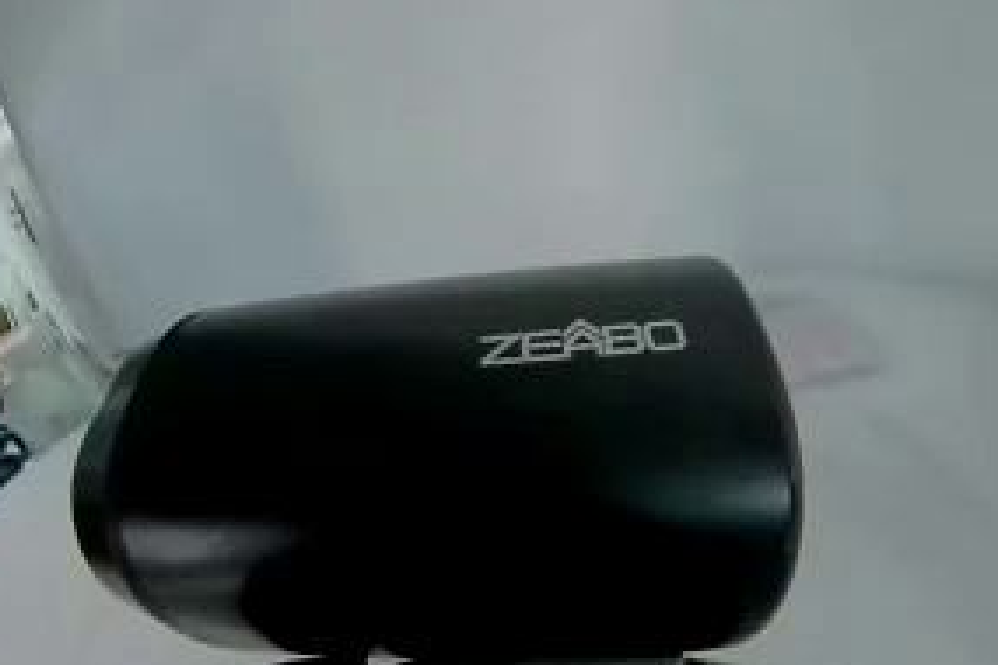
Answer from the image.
Would the black hair dryer go between two walls 3 cm apart?
Answer:
No.
What's the camera depth reading for the black hair dryer?
Answer:
Roughly 8.1 cm.
